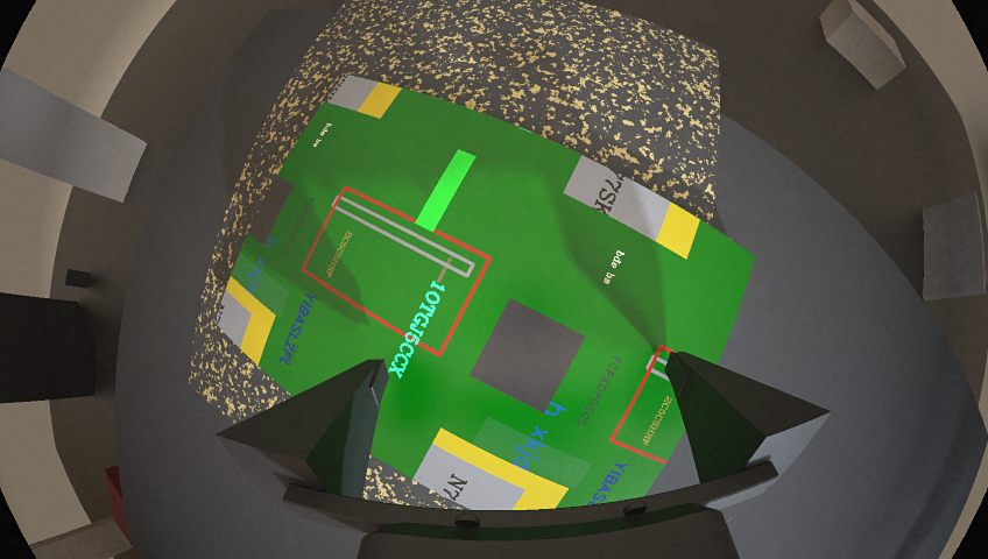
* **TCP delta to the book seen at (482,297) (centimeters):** left by 1.7; up by 1.6; forward by 2.2
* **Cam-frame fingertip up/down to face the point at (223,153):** up
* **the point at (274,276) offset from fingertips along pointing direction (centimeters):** 3.2
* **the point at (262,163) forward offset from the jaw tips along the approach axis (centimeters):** 8.5
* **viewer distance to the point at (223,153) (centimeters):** 16.3
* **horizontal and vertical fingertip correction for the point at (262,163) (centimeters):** left by 15.1; up by 6.8
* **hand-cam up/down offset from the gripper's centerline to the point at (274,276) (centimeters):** up by 1.9
